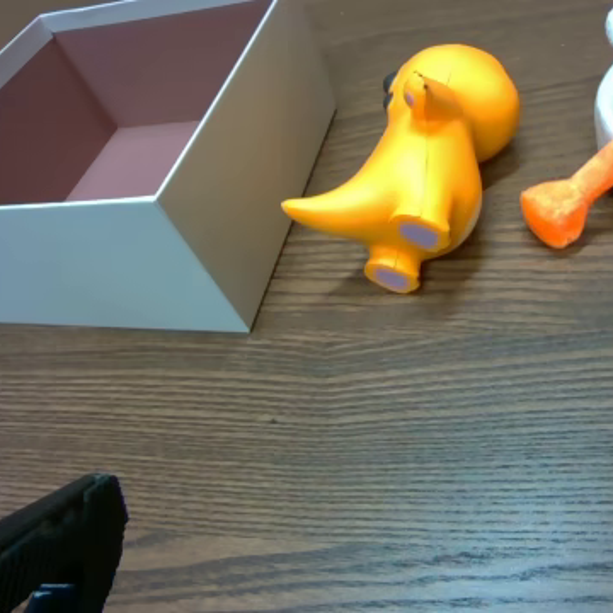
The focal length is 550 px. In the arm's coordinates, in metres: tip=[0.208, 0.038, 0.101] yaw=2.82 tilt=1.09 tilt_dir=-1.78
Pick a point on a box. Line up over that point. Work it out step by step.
Box: pixel (131, 99)
Where the gripper would land: (448, 610)
Offset right in the image ≈ -0.210 m
Offset up in the image ≈ 0.335 m
Image right, in the arm's axes = (cos(yaw), sin(yaw)) = (cos(2.82), sin(2.82)) = (-0.949, 0.316)
Image up, in the arm's axes = (-sin(yaw), cos(yaw)) = (-0.316, -0.949)
Move = offset right · image right + offset up · image up = -0.210 · (-0.949, 0.316) + 0.335 · (-0.316, -0.949) = (0.093, -0.384) m
Target = tip + move = (0.208, 0.038) + (0.093, -0.384) = (0.301, -0.346) m
Length of the move = √(0.093² + (-0.384)²) = 0.395 m
Lined up already (within 0.02 m)? 0.395 ≥ 0.02, so no
